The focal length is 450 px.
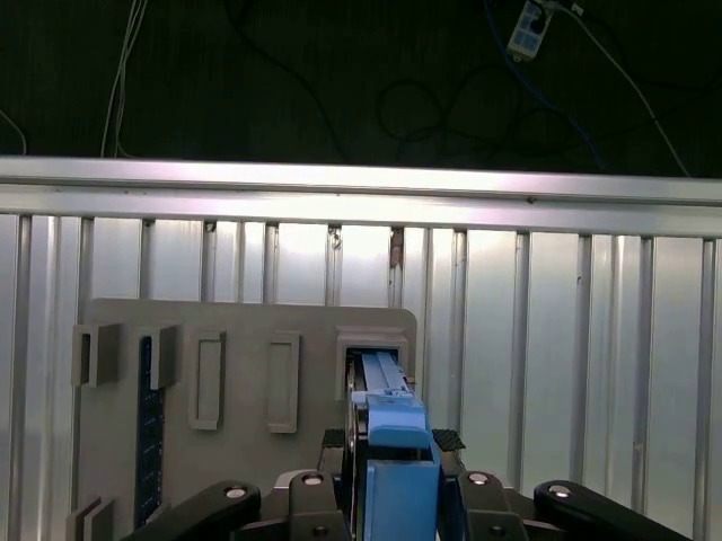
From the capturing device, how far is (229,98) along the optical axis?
1128 mm

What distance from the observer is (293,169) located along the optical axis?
286 mm

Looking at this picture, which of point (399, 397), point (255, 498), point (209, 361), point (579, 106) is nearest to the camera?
point (255, 498)

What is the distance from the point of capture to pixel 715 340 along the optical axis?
0.284 metres

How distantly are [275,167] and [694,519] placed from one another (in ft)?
1.149

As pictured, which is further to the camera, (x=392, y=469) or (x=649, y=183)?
(x=649, y=183)

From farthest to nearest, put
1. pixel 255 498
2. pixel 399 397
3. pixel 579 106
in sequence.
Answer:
1. pixel 579 106
2. pixel 399 397
3. pixel 255 498

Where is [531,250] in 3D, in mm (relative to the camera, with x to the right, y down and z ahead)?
(111, -17, 286)

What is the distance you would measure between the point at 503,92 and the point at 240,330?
1071 millimetres

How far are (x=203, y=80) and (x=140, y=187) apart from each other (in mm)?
984

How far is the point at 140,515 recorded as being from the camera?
253 mm

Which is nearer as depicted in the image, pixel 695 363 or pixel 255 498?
pixel 255 498

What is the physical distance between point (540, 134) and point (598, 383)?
3.234 ft

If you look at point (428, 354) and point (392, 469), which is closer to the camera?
point (392, 469)

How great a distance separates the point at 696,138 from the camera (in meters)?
1.119

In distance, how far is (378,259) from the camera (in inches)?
11.25

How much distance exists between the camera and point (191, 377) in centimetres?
26.8

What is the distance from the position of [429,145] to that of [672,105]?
24.72 inches

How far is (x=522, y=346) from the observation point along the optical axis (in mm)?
286

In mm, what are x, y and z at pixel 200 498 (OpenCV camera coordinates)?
(-37, 52, 103)

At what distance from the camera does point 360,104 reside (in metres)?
1.123

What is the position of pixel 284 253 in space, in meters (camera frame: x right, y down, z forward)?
(-0.047, -0.015, 0.286)

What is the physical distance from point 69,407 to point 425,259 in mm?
248
